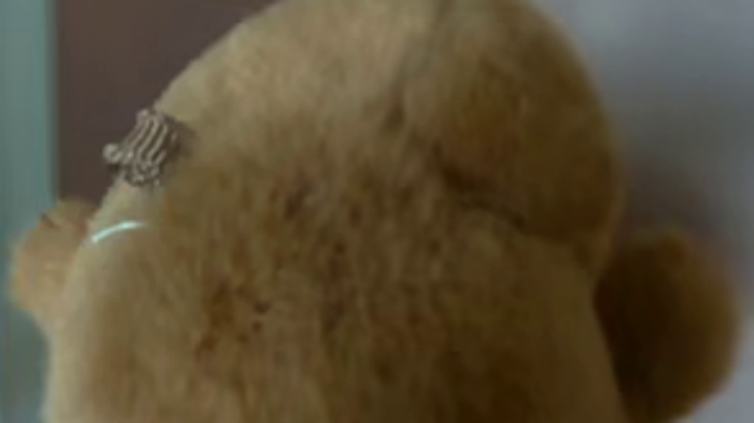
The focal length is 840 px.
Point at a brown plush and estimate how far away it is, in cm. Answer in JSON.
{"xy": [378, 347], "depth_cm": 6.6}
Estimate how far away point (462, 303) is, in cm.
6.8
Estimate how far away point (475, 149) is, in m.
0.07
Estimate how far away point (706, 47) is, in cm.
16.1
